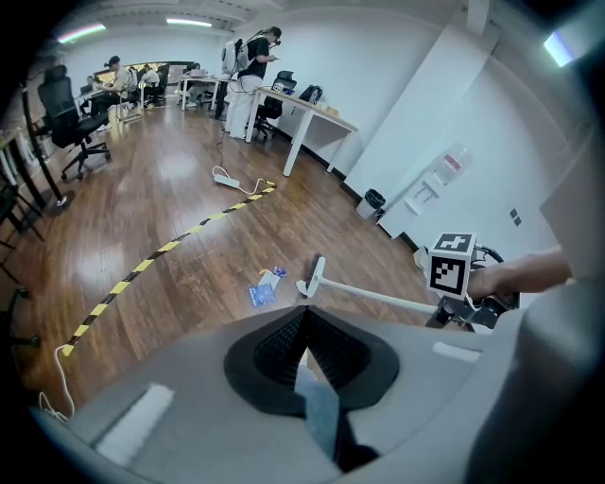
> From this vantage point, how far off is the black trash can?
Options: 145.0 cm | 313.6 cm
145.0 cm
